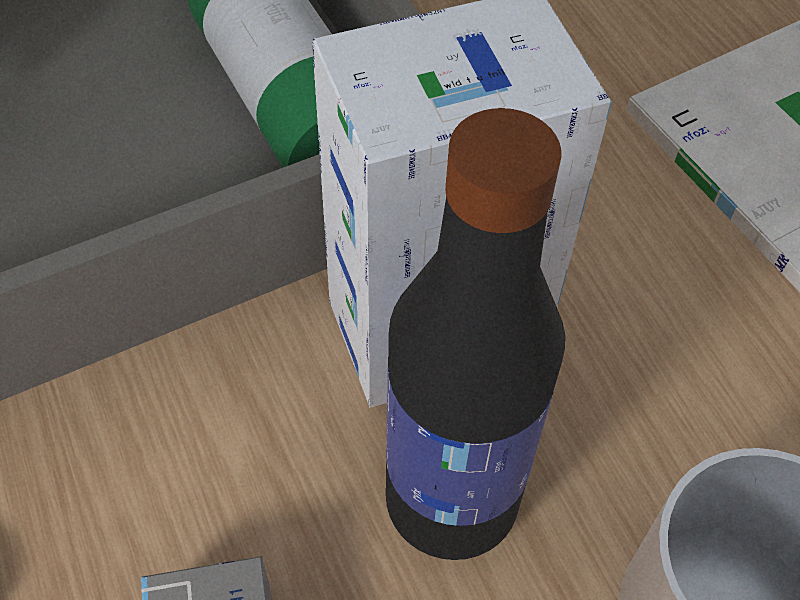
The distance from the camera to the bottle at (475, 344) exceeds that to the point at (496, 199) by 5 centimeters.
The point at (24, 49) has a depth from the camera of 62 centimeters.
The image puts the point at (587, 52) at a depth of 63 centimeters.
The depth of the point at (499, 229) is 28 centimeters.
